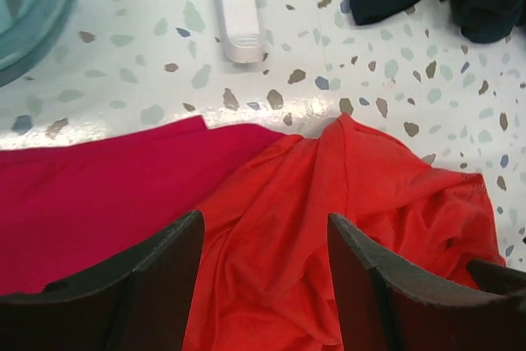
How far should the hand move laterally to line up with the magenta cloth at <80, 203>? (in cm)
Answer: About 13.9 cm left, I think.
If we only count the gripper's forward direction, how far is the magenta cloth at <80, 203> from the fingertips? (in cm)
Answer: About 6.1 cm along the axis.
